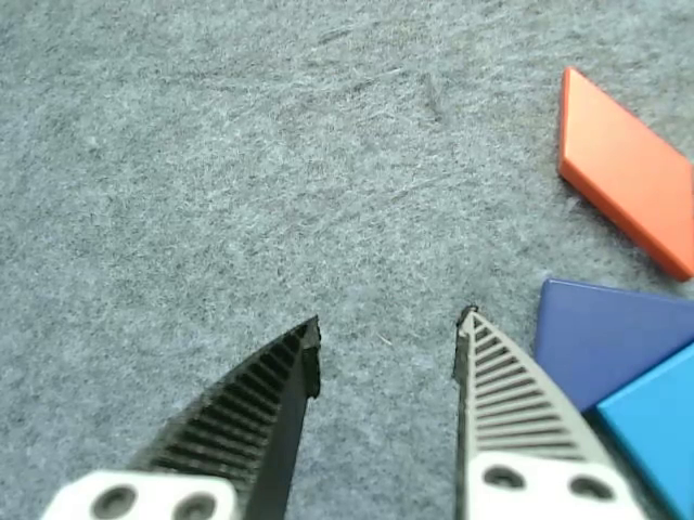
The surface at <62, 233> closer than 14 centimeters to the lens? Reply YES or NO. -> NO
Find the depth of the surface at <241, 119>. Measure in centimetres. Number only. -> 19
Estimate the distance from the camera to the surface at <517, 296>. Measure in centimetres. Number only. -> 15
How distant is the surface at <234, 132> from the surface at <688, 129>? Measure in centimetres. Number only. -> 15
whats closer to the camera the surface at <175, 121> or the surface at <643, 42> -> surface at <643, 42>
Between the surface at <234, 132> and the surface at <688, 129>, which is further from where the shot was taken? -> surface at <234, 132>
